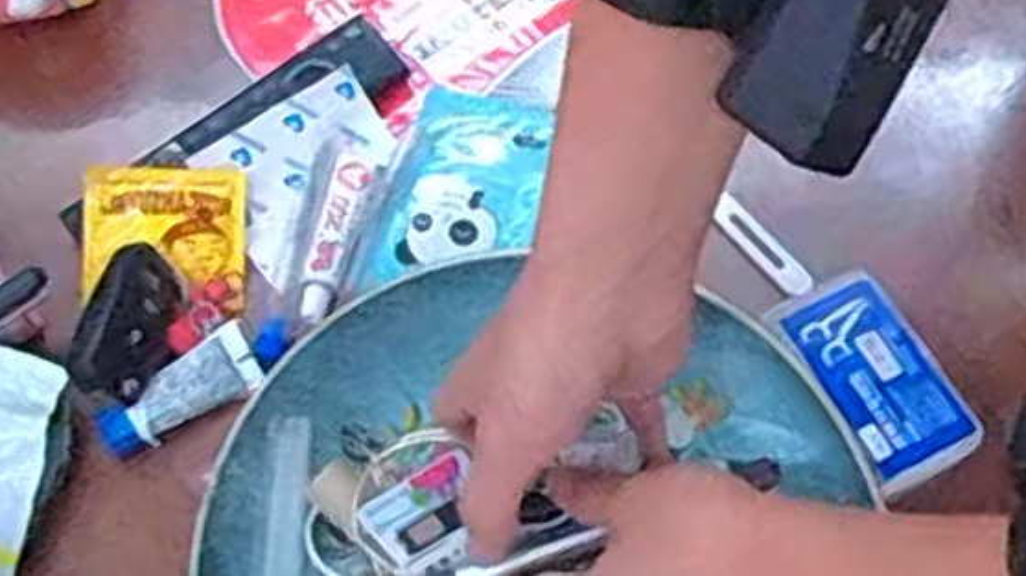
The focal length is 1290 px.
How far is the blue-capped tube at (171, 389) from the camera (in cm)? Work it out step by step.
Edges: (105, 448), (252, 344)
True size: about 7.0 cm
Size in pixels = sqrt((252 - 105)^2 + (448 - 344)^2) = 180 px
Depth = focal length * true size / size in pixels = 1290 * 7.0 / 180 = 50.2 cm
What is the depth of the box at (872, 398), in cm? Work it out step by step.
Edges: (817, 288), (940, 473)
True size: about 8.4 cm
Size in pixels = sqrt((940 - 817)^2 + (473 - 288)^2) = 222 px
Depth = focal length * true size / size in pixels = 1290 * 8.4 / 222 = 48.8 cm
